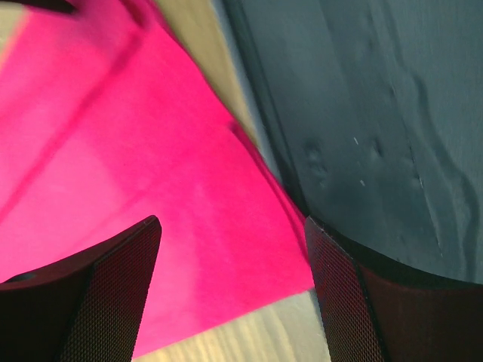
Does the pink-red cloth seen at x=118, y=136 appear on the left or right relative to the tool tip? Tell me briefly. Answer: Left for the pink-red cloth seen at x=118, y=136.
what's the forward distance to the pink-red cloth seen at x=118, y=136 from the fingertips along the gripper's axis
Give it in centimeters. Tell me briefly. Answer: About 8.3 centimeters.
